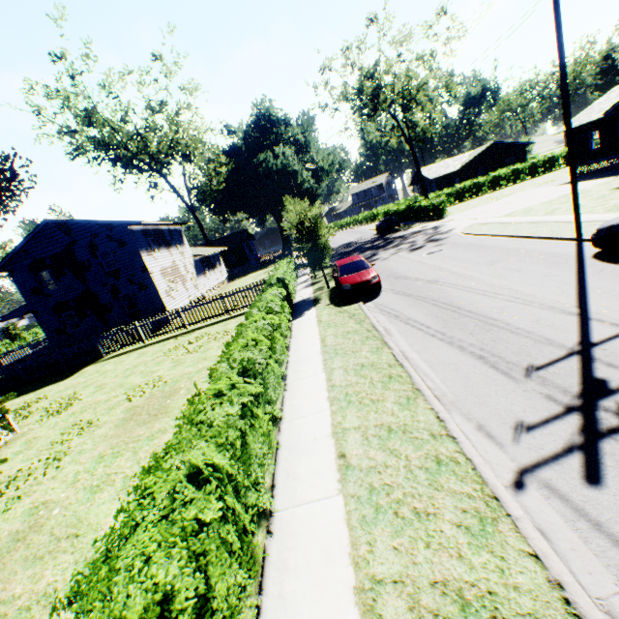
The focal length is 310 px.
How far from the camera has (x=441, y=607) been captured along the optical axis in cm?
305

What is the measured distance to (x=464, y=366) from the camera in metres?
6.89

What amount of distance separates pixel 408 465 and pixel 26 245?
30.3 meters

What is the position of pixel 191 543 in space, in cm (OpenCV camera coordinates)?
(-109, 215, 286)

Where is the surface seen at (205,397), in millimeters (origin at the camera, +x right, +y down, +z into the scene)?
(-1947, 1658, 5797)

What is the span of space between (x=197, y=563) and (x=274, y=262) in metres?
44.6

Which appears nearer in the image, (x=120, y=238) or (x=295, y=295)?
(x=295, y=295)

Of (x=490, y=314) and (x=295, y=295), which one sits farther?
(x=295, y=295)

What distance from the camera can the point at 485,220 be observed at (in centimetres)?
2325

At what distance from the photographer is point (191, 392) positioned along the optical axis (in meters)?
10.5

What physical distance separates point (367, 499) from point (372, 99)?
42.0 metres

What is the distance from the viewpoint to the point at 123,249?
2350 cm

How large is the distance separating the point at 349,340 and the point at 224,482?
6599mm

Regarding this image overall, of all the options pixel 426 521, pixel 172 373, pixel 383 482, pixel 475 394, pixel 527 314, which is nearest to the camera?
pixel 426 521

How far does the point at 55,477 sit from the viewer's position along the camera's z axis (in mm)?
8109

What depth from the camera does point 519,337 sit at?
23.7 feet

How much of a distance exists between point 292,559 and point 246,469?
126 cm

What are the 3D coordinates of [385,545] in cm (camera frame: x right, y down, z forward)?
(92, 287, 376)

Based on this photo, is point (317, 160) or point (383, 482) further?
point (317, 160)

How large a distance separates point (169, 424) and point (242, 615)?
6541mm

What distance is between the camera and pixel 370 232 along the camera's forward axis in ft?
149

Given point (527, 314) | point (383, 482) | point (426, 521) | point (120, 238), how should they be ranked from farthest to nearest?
point (120, 238), point (527, 314), point (383, 482), point (426, 521)

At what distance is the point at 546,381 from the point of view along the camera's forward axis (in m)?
5.62
